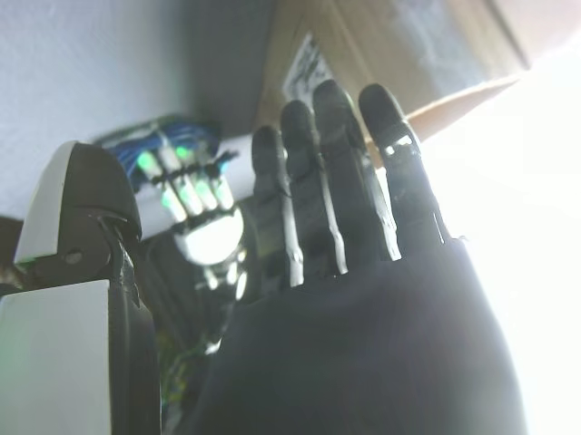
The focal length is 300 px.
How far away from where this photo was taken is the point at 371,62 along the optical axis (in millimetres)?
189

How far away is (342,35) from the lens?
0.189 m

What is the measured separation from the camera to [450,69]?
203mm

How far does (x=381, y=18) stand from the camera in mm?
198

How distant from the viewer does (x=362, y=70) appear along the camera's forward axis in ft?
0.613

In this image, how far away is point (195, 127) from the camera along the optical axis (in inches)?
13.65

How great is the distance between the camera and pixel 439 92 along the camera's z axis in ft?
0.638

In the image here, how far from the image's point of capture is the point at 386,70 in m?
0.190

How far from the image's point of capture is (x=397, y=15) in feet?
0.661
